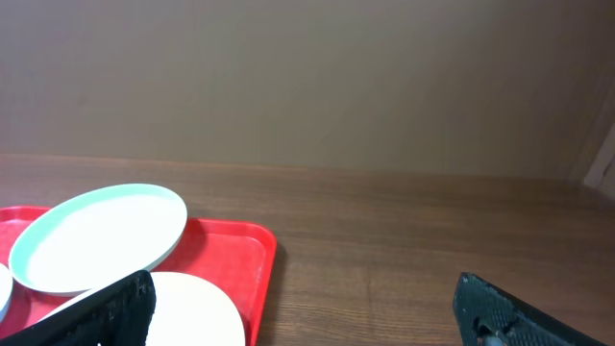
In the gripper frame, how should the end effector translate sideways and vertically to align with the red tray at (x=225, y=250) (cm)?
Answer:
10.1 centimetres to the left, then 18.1 centimetres down
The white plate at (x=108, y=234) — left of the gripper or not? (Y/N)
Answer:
Y
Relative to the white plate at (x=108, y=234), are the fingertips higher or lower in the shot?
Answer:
lower
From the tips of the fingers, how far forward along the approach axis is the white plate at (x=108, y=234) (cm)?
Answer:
25.4 centimetres
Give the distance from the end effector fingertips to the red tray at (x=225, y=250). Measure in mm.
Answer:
319 millimetres
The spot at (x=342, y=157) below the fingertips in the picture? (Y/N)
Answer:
N
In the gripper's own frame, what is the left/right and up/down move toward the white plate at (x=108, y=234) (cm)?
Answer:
25.5 centimetres to the left, then 16.8 centimetres down
